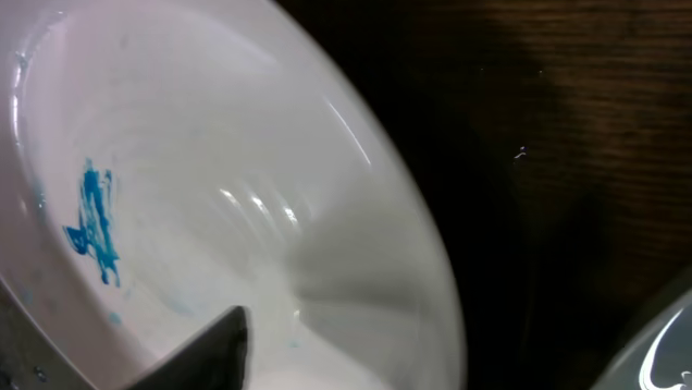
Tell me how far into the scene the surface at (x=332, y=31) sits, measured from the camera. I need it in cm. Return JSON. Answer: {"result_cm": 9.1}
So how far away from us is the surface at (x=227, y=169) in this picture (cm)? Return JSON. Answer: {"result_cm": 10.1}
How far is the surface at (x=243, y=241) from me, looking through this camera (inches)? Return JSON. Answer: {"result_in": 4.2}
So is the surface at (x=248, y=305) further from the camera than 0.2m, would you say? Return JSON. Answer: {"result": false}
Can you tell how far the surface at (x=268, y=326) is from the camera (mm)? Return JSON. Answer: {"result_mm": 115}
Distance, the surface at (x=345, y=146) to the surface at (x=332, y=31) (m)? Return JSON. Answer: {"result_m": 0.031}
